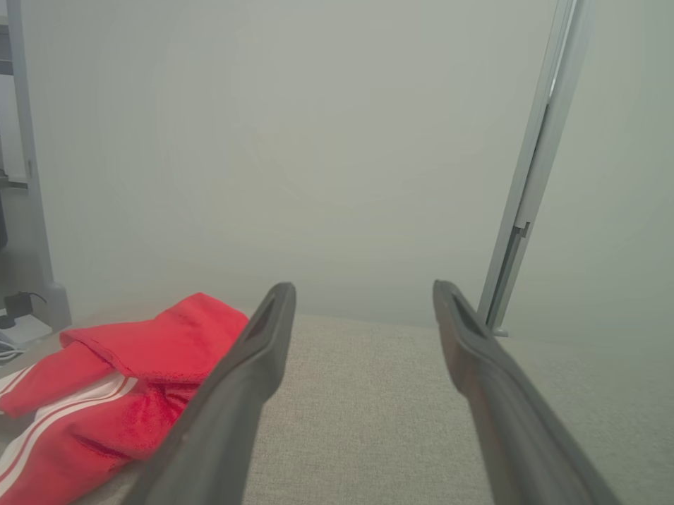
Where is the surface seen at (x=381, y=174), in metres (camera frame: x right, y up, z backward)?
(0.089, 0.155, -0.695)

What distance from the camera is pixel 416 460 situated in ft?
0.866

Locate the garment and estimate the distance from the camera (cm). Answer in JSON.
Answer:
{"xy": [101, 400], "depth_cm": 25.7}

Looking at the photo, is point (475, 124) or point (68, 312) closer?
point (475, 124)

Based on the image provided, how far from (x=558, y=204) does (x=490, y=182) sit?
160mm

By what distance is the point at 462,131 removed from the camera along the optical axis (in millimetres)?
663

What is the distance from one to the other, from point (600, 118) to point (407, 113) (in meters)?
0.385

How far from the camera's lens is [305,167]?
0.698 m

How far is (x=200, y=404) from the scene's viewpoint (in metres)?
0.066

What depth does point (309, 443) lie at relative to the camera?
27.6 centimetres

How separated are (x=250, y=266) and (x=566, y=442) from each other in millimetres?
744

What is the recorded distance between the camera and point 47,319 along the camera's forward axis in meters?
1.080

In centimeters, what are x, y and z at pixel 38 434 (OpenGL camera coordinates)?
(-18.6, -11.3, -22.0)

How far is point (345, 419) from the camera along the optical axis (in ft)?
0.991

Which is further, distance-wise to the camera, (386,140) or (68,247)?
(68,247)

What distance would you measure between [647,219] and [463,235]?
406 mm

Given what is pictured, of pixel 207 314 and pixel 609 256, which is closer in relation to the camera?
pixel 207 314

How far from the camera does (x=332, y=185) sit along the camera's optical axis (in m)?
0.705
